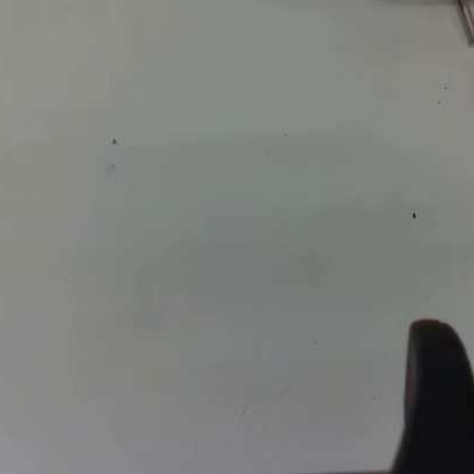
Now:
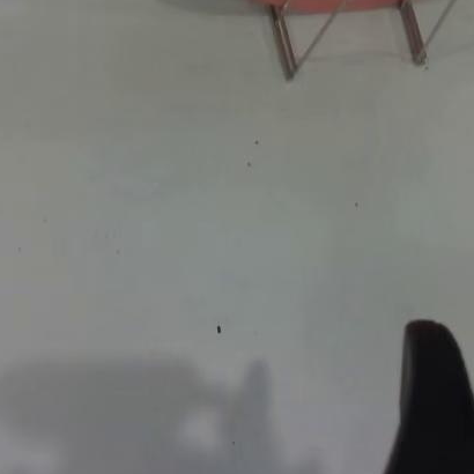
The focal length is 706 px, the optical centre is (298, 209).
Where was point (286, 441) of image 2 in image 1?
[472, 302]
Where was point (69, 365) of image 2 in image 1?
[301, 232]
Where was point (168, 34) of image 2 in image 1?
[378, 19]
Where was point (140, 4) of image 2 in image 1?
[358, 1]
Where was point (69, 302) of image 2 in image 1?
[302, 190]
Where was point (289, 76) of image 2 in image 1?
[472, 44]
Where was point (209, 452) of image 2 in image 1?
[408, 303]
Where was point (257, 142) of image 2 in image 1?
[446, 88]
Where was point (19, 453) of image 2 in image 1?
[263, 288]
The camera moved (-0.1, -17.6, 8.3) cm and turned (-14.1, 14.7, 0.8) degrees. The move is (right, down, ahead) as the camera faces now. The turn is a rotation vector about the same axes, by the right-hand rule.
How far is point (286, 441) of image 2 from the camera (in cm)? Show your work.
Match in image 1: (472, 302)
Lens distortion: small
Corrected for the turn = (472, 302) rotated by (14.1, -14.7, -0.8) degrees = (287, 125)
Parallax in y = 125 − 441 = -316 px
Pixels from centre = 125 − 209 = -84 px
Depth = (focal length × move down − pixels from centre × move ahead) ÷ parallax = (706 × (-17.6) − (-84) × 8.3) ÷ (-316) = (-12425.6 − (-697.2)) ÷ (-316) = -11728.4 ÷ (-316) = 37.1 cm
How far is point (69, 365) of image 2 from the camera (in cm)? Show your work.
Match in image 1: (301, 232)
Lens distortion: small
Corrected for the turn = (301, 232) rotated by (14.1, -14.7, -0.8) degrees = (112, 54)
Parallax in y = 54 − 365 = -311 px
Pixels from centre = 54 − 209 = -155 px
Depth = (focal length × move down − pixels from centre × move ahead) ÷ parallax = (706 × (-17.6) − (-155) × 8.3) ÷ (-311) = (-12425.6 − (-1286.5)) ÷ (-311) = -11139.1 ÷ (-311) = 35.8 cm
